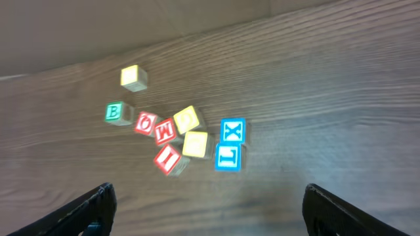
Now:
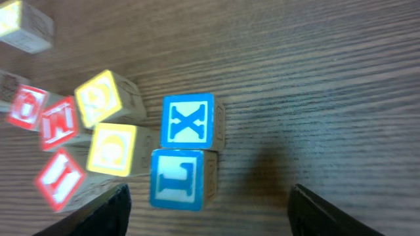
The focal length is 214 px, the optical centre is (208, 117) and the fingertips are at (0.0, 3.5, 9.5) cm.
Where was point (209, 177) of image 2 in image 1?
[242, 157]
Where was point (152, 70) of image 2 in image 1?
[209, 104]
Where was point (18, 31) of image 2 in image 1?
[135, 82]
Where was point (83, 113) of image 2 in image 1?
[178, 126]
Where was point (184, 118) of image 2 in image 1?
[231, 129]
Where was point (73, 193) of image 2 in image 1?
[174, 166]
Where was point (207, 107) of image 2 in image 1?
[242, 124]
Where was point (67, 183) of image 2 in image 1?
[171, 161]
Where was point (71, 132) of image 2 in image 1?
[172, 136]
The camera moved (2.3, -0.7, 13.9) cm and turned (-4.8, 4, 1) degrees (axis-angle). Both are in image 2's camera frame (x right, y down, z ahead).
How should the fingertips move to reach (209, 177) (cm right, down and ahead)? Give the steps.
Match in image 1: (242, 157)
Lens distortion: small
Corrected for the turn = (242, 157) rotated by (4.8, -4, -1) degrees = (227, 138)
Shift in y = 138 - 177 = -39 px
Pixels from centre = 138 - 117 = 21 px
Depth = (focal length * move down - pixels from centre * move ahead) / shift = (214 * (-0.7) - 21 * 13.9) / (-39) = (-149.8 - 291.9) / (-39) = -441.7 / (-39) = 11.3 cm
Right of the camera = (x - centre x) * depth / focal length = (209 - 208) * 11.3 / 214 = 0.1 cm
Down from the camera = (y - centre y) * depth / focal length = (177 - 117) * 11.3 / 214 = 3.2 cm
From the fingertips = (right, down, depth) - fingertips = (0.1, 3.2, 11.3) - (0.0, 3.5, 9.5) = (0.1, -0.3, 1.8) cm
Would closing now pinch that exact spot? no
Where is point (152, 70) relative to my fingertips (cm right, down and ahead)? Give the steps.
Match in image 1: (209, 104)
Lens distortion: small
Corrected for the turn = (209, 104) rotated by (4.8, -4, -1) degrees = (194, 86)
Shift in x = 194 - 152 = 42 px
Pixels from centre = 194 - 208 = -14 px
Depth = (focal length * move right - pixels from centre * move ahead) / shift = (214 * 2.3 - (-14) * 13.9) / 42 = (492.2 - (-194.6)) / 42 = 686.8 / 42 = 16.4 cm
Right of the camera = (x - centre x) * depth / focal length = (152 - 208) * 16.4 / 214 = -4.3 cm
Down from the camera = (y - centre y) * depth / focal length = (70 - 117) * 16.4 / 214 = -3.6 cm
From the fingertips = (right, down, depth) - fingertips = (-4.3, -3.6, 16.4) - (0.0, 3.5, 9.5) = (-4.3, -7.1, 6.9) cm
Would closing now pinch that exact spot? no
